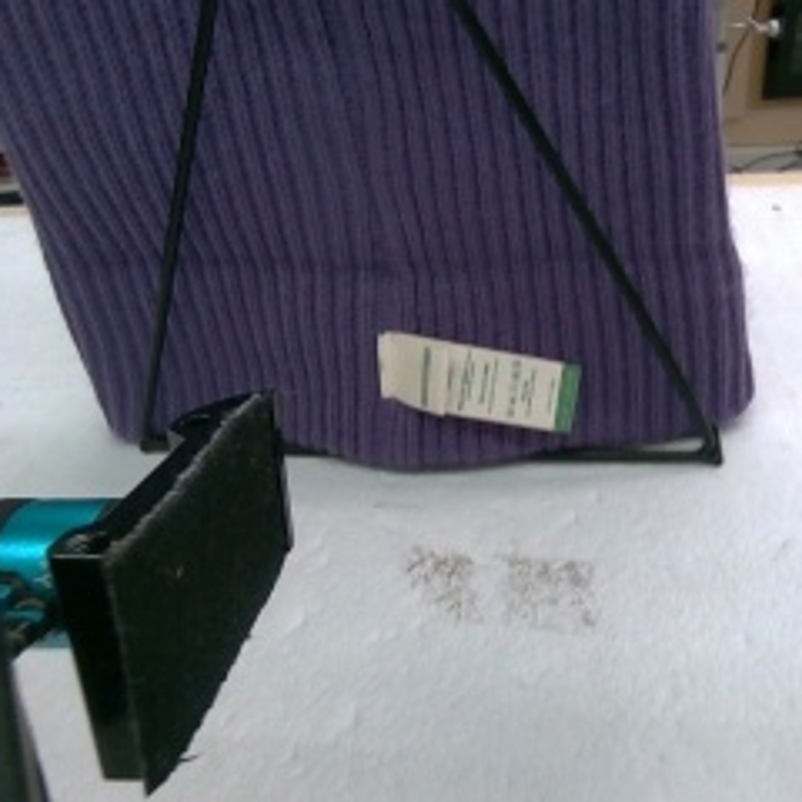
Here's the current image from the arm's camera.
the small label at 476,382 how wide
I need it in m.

0.020 meters, roughly.

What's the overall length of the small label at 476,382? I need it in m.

Approximately 0.059 meters.

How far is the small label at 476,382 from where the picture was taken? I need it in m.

0.210 meters, roughly.

